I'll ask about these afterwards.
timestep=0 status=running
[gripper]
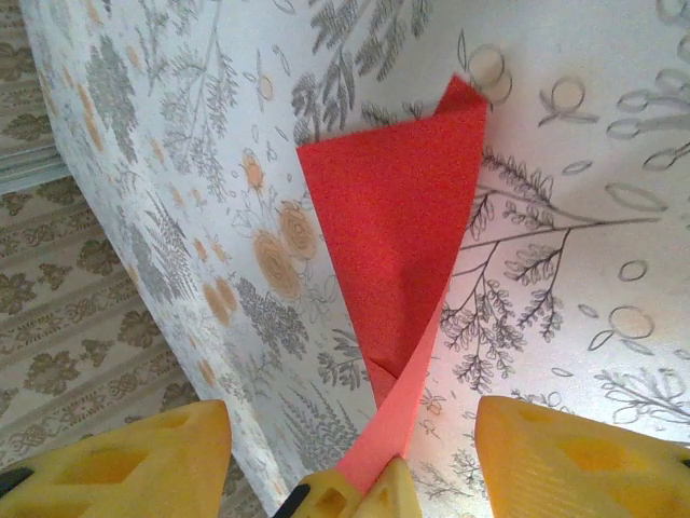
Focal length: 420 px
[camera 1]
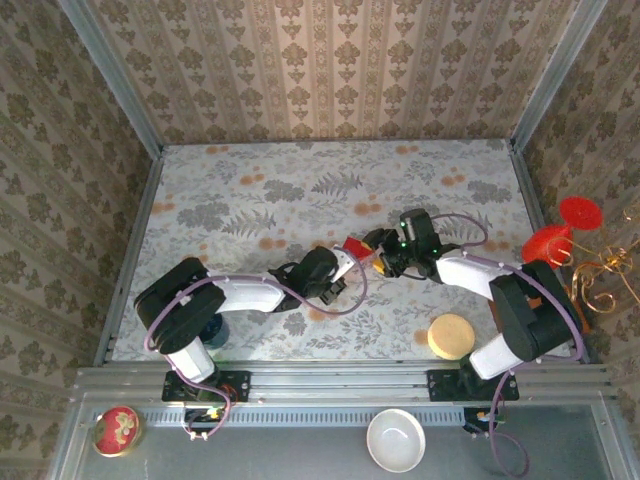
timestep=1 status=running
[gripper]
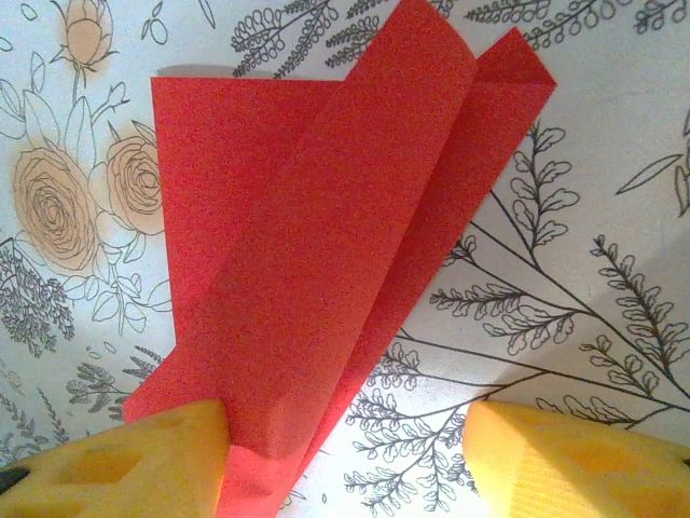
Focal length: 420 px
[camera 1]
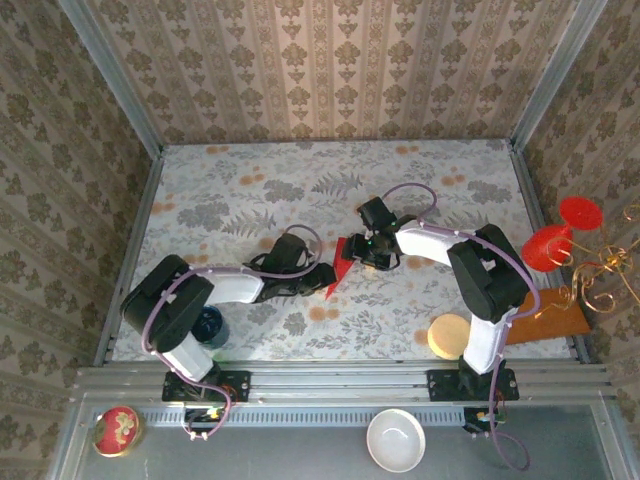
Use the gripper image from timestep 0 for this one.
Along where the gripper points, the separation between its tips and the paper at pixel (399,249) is 0.06 m.
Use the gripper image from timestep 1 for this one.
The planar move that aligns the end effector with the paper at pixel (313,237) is 0.01 m left and 0.04 m up.
